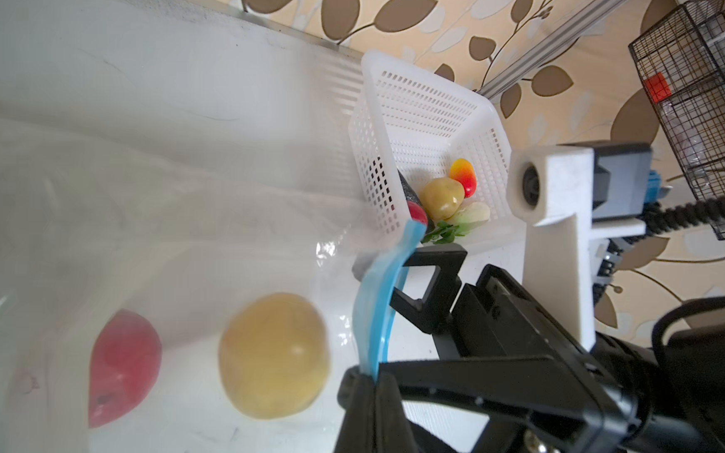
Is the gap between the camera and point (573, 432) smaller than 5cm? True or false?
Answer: false
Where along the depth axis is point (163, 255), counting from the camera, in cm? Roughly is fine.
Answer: approx. 26cm
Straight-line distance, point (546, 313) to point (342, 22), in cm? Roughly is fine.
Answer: approx. 51cm
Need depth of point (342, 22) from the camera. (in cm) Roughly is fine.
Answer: approx. 48cm
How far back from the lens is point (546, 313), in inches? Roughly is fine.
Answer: approx. 5in
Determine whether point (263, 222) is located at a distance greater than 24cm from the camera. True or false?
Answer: true
